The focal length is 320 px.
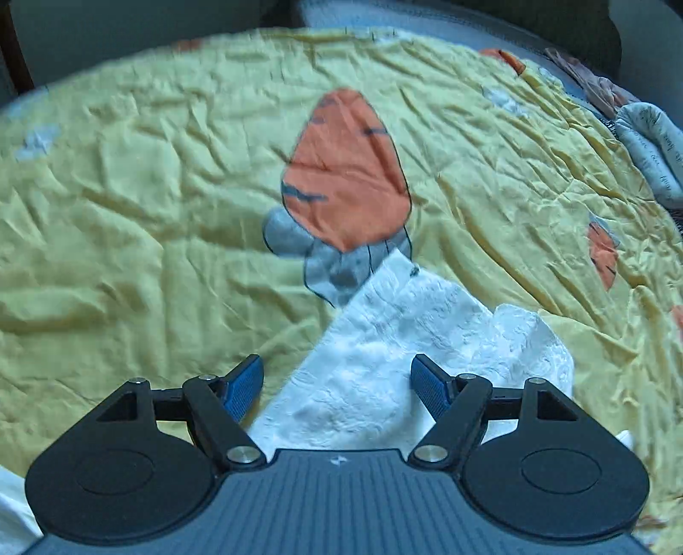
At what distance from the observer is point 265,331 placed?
0.153 metres

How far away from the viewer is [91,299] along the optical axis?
0.145 metres

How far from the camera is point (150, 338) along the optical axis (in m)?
0.142

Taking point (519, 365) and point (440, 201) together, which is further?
point (440, 201)

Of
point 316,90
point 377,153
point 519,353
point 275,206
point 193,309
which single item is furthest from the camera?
point 316,90

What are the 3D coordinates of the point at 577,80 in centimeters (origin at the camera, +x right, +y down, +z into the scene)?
(72.7, -63.2, 61.3)

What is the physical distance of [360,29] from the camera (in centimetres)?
34.8

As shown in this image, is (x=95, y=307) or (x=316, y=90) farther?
(x=316, y=90)

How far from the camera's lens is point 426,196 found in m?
0.207

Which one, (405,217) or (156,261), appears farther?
(405,217)

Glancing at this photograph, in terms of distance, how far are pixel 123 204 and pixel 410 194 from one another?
0.642ft

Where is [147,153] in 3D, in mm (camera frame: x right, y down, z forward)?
(-147, -103, 197)

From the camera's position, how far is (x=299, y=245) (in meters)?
0.177

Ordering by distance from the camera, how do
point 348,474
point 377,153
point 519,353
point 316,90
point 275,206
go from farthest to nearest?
1. point 316,90
2. point 377,153
3. point 275,206
4. point 519,353
5. point 348,474

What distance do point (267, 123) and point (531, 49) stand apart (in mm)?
993

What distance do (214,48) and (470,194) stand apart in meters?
0.345

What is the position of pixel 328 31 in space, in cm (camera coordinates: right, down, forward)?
(-1.4, -35.1, 33.5)

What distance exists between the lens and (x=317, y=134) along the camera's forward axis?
22.4 cm

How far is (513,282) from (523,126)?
223 mm

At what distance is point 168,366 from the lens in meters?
0.138

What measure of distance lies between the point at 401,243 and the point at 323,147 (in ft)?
0.308

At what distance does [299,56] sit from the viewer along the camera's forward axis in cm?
29.1

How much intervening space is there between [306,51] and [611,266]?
393mm
